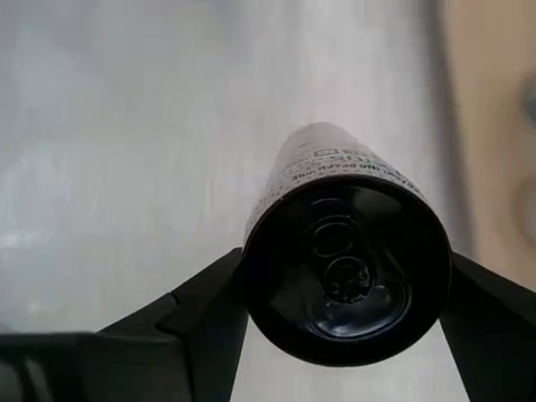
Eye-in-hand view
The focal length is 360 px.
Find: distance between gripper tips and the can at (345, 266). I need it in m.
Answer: 0.022 meters
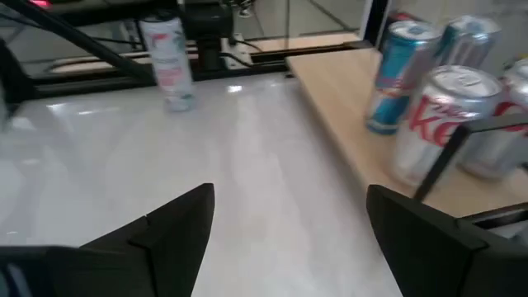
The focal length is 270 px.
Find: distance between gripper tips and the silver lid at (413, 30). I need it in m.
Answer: 0.303 meters
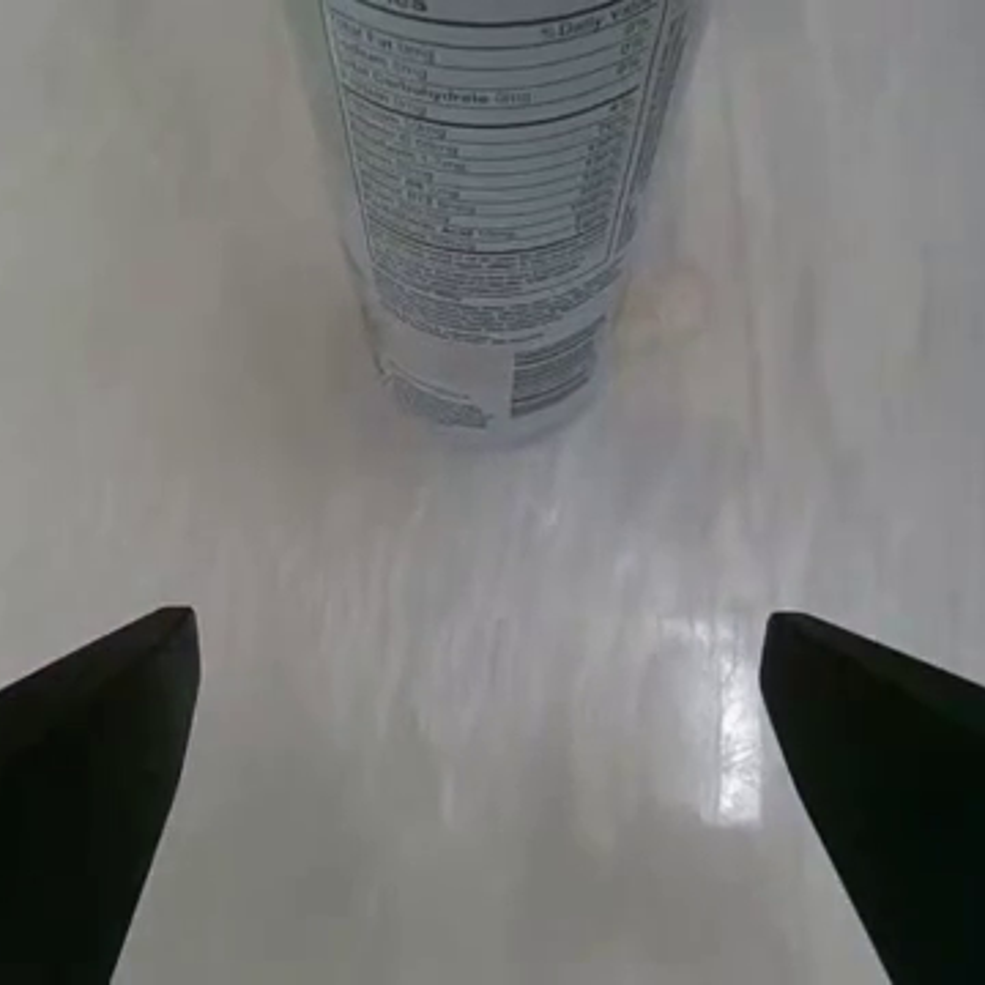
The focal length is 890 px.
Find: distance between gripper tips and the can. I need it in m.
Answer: 0.068 meters
